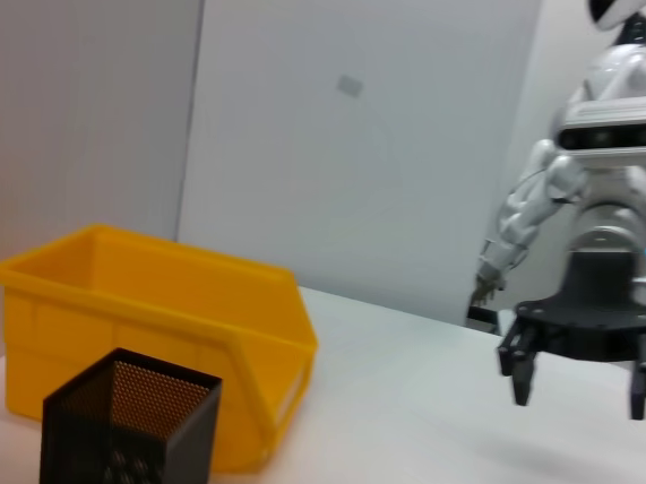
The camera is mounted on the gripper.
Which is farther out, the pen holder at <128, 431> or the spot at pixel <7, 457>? spot at pixel <7, 457>
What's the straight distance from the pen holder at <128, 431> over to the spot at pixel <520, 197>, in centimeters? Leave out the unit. 185.7
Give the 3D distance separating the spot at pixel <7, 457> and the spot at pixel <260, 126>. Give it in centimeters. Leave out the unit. 52.0
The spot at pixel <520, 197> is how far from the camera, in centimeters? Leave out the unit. 206.2
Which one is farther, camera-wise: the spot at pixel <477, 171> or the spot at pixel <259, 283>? spot at pixel <477, 171>
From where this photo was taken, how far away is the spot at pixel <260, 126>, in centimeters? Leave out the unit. 88.5
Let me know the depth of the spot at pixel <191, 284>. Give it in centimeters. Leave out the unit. 59.8
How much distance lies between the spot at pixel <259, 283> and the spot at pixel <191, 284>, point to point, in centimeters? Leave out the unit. 6.1
